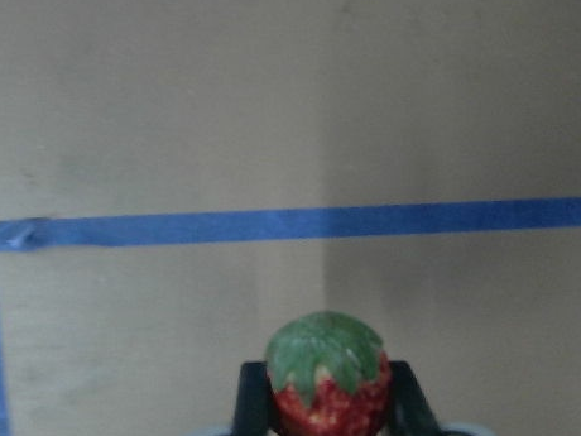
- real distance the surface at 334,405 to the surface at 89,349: 9.5cm
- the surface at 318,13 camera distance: 17.3cm
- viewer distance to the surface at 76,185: 18.1cm
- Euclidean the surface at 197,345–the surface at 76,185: 6.5cm
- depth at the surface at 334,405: 13.5cm
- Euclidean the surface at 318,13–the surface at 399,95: 3.5cm
